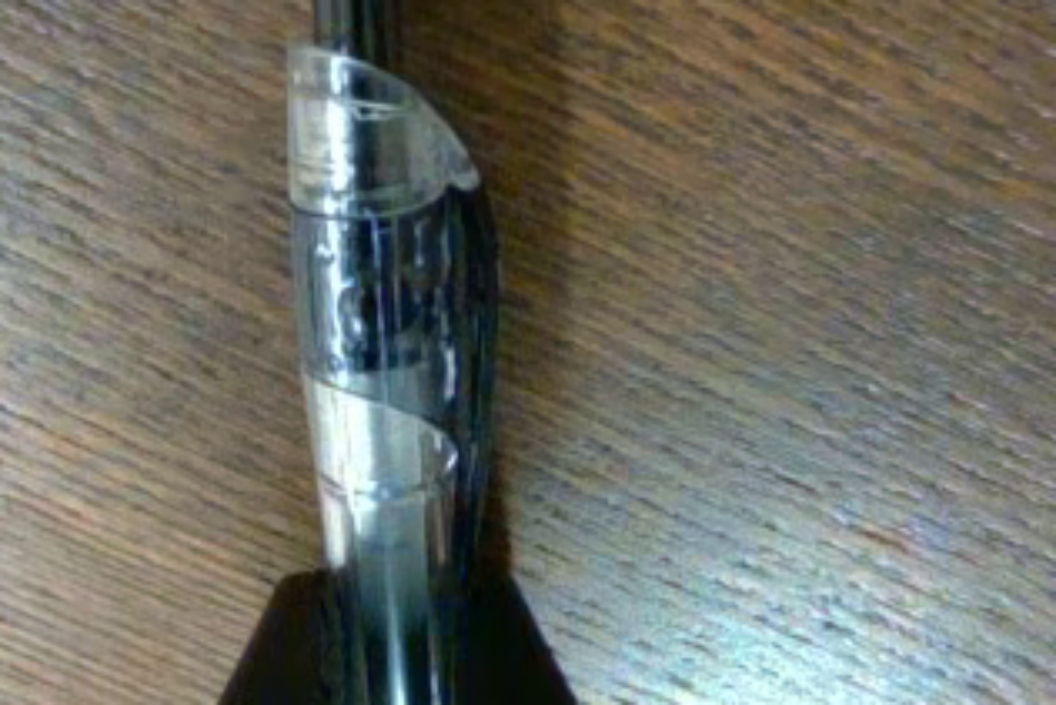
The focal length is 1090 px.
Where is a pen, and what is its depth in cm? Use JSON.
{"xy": [396, 228], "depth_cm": 7.8}
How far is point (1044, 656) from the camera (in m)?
0.091
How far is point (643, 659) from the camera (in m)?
0.096
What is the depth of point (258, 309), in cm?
8.9
